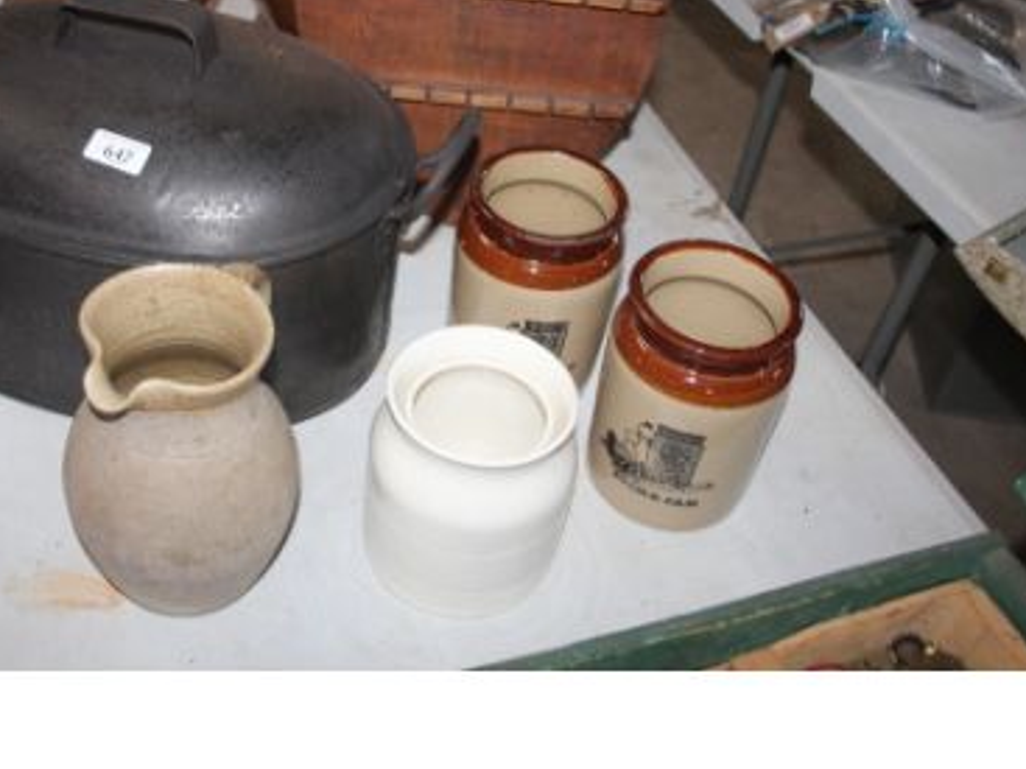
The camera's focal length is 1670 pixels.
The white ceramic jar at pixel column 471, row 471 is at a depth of 36.9 inches.
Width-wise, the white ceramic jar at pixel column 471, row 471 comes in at 4.7 inches.
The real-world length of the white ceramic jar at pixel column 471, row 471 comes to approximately 6.7 inches.
